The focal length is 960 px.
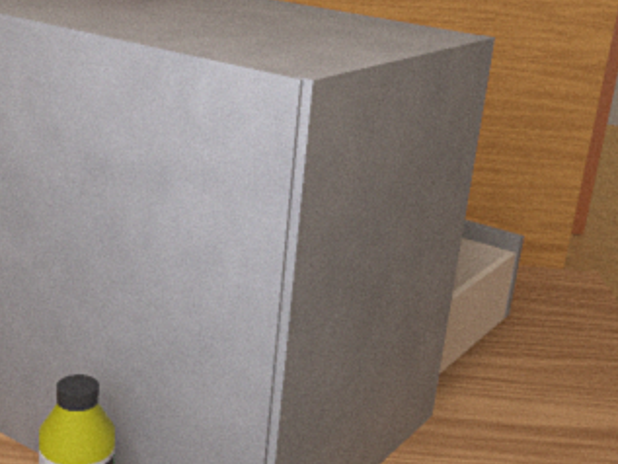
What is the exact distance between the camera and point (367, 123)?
650 millimetres

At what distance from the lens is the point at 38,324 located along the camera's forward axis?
76.5 cm

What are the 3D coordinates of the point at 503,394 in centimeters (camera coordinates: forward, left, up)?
(98.5, -19.9, -16.6)

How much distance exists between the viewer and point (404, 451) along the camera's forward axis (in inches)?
34.22

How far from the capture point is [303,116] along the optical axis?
1.915ft

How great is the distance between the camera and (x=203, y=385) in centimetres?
68.2

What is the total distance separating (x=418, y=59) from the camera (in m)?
0.690

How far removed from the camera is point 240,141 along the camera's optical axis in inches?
24.00

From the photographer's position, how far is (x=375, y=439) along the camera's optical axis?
0.820m

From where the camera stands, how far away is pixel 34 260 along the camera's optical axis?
0.748 metres
